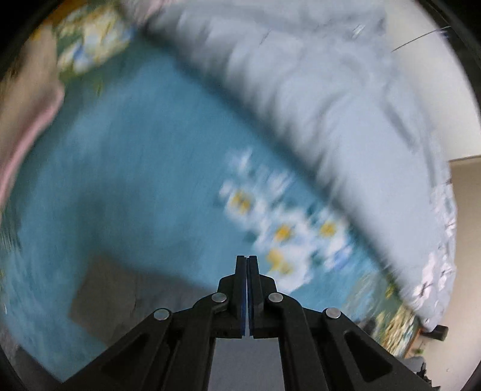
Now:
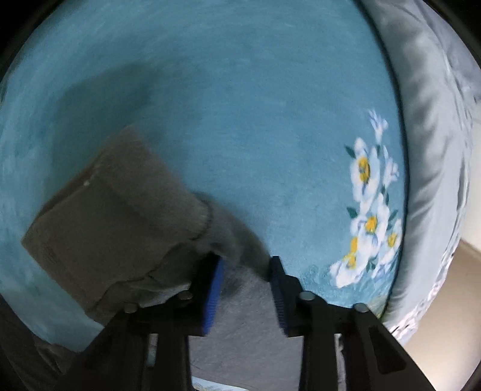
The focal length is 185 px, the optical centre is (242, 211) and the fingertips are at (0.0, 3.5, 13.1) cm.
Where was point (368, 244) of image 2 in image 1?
[294, 249]
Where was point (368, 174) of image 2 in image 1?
[249, 201]
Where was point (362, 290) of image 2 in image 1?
[326, 284]
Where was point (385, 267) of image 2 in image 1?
[342, 253]
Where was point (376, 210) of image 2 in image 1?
[279, 221]
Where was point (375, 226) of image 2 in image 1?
[290, 231]
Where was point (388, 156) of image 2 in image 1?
[270, 171]
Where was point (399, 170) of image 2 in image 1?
[291, 172]
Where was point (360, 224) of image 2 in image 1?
[266, 242]
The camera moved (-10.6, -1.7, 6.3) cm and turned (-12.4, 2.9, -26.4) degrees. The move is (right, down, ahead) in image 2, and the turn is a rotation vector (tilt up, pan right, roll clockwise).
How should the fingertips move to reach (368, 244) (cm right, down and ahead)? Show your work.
Same point in image 1: (294, 249)
Lens distortion: too large to triangulate
Estimated depth: about 17.2 cm
Right of the camera: about 14.1 cm
Down from the camera: about 3.8 cm
From the fingertips = (right, down, depth) - fingertips = (14.1, 3.8, 17.2) - (0.0, 3.5, 13.1) = (14.1, 0.3, 4.1) cm
If I closed now, would that point be between the fingertips? no
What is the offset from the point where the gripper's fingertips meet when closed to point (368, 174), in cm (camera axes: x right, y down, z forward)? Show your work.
Same point in image 1: (249, 201)
Lens distortion: too large to triangulate
Estimated depth: about 14.0 cm
Right of the camera: about 11.6 cm
Down from the camera: about -3.4 cm
From the fingertips = (right, down, depth) - fingertips = (11.6, -3.4, 14.0) - (0.0, 3.5, 13.1) = (11.6, -6.9, 0.9) cm
If I closed now, would that point be between the fingertips? no
